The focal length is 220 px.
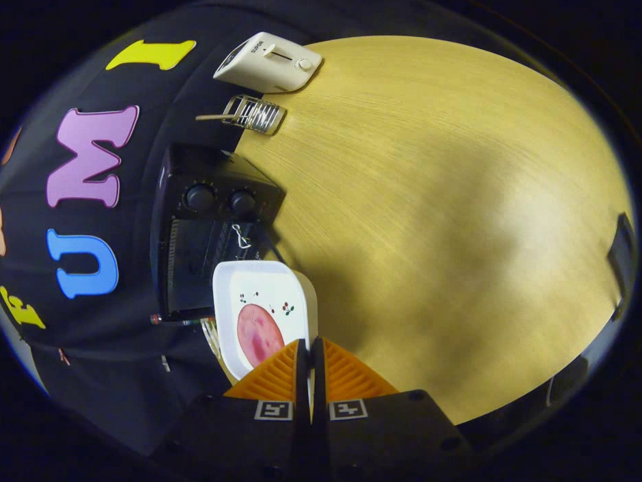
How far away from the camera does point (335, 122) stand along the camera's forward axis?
30.4cm

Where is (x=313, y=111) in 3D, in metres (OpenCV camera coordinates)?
(-0.011, -0.271, 0.333)

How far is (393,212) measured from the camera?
0.235m

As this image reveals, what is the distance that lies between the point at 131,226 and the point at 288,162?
575 mm

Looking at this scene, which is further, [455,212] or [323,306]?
[323,306]

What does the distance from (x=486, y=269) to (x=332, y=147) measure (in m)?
0.275

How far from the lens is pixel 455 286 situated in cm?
18.0

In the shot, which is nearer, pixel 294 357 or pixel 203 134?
pixel 294 357

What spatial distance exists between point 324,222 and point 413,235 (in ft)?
0.409

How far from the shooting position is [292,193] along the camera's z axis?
345 mm

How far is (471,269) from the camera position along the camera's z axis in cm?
17.2

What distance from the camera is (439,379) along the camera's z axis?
163 millimetres

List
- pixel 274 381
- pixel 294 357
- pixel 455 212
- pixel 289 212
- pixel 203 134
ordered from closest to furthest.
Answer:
1. pixel 274 381
2. pixel 294 357
3. pixel 455 212
4. pixel 289 212
5. pixel 203 134

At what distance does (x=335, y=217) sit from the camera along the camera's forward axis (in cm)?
28.7

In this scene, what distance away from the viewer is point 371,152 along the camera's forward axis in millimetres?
260

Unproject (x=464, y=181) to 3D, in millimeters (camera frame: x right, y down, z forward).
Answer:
(148, -71, 183)

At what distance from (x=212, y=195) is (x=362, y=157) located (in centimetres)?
20.6

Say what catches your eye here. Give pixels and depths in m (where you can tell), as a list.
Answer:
- white toaster (268, 61)
- white plate (267, 298)
- wooden table (451, 222): 0.191 m
- pink-red round slice (259, 334)
- wire rack (254, 113)
